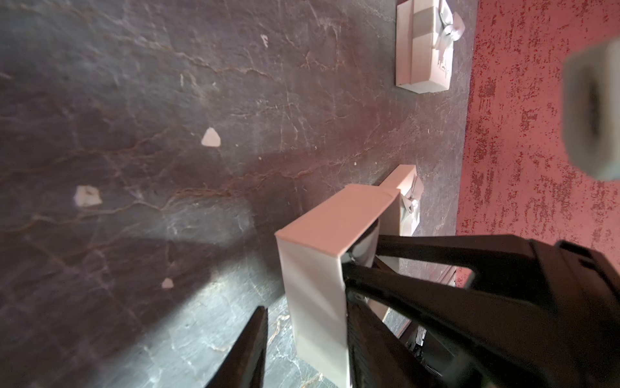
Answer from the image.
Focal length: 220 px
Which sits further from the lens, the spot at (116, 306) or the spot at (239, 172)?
the spot at (239, 172)
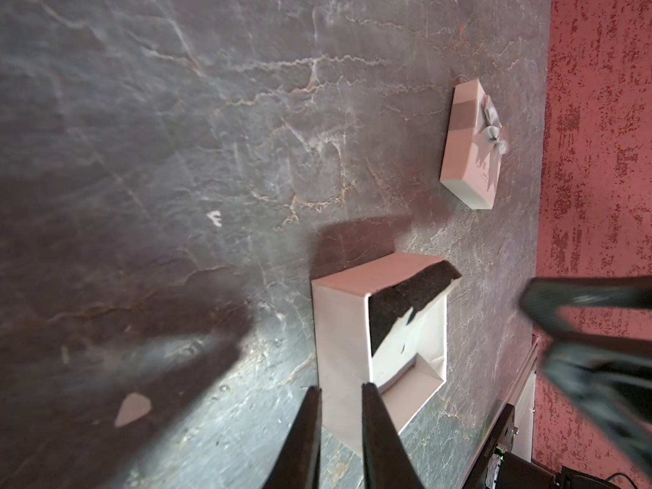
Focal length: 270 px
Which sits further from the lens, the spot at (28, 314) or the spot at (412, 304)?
the spot at (412, 304)
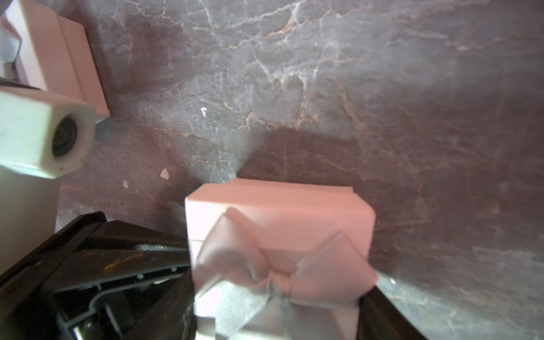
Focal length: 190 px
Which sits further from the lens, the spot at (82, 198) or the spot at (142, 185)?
the spot at (82, 198)
